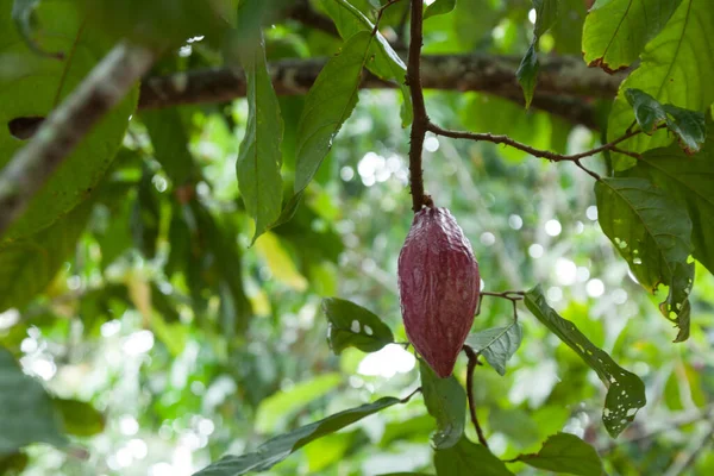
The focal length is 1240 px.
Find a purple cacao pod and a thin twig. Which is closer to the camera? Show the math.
Purple cacao pod: pixel (438, 288), depth: about 110.2 cm
Thin twig: pixel (470, 392), depth: about 125.2 cm
Depths: 110.2 < 125.2
Closer to the camera: purple cacao pod
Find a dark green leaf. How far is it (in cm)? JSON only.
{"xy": [650, 240], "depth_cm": 119.6}
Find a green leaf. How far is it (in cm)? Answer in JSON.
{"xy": [260, 145], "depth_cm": 114.3}
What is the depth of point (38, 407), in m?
0.86
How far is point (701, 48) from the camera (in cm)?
126.0
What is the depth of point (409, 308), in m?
1.12
